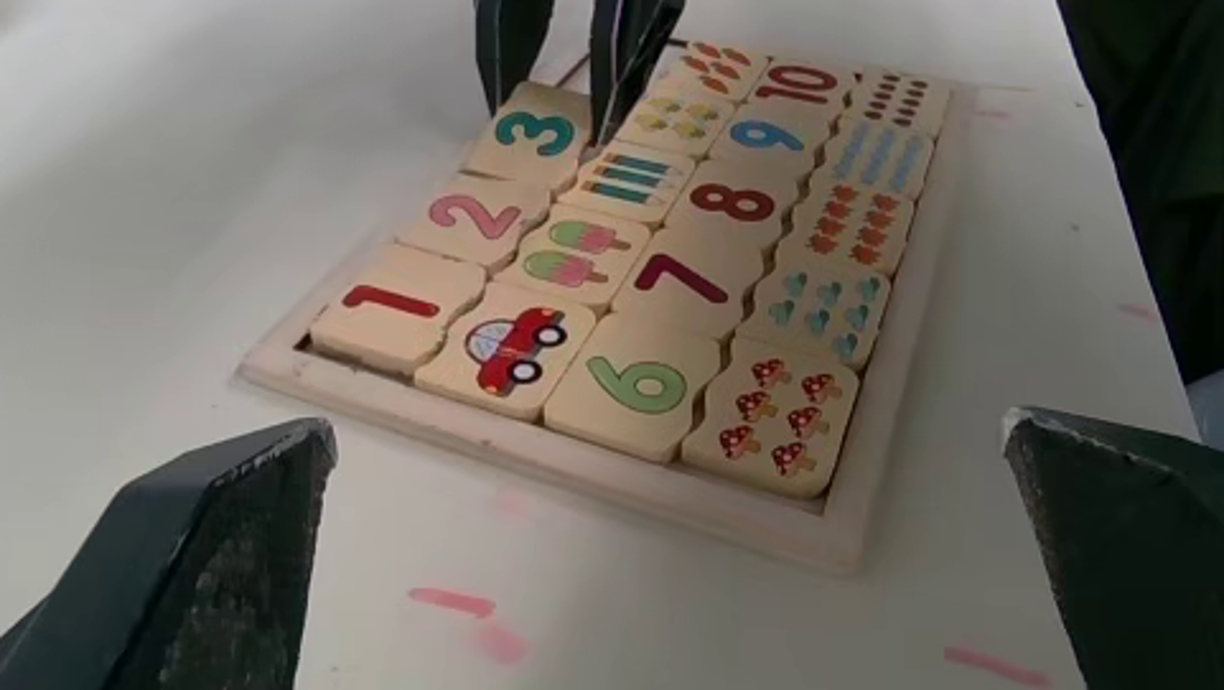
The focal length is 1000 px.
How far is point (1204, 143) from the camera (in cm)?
71.0
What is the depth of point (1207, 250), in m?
0.707
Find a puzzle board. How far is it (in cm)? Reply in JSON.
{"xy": [655, 319], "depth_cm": 22.2}
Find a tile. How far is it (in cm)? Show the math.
Location: (624, 395)
Edge pixels: (574, 365), (692, 404)
Size in pixels = sqrt((692 - 574)^2 + (404 - 365)^2) = 124 px
Physical size ≈ 2.6 cm
Distance = focal length * physical size / size in pixels = 1000 * 2.6 / 124 = 21.0 cm
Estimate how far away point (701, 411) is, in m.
0.203
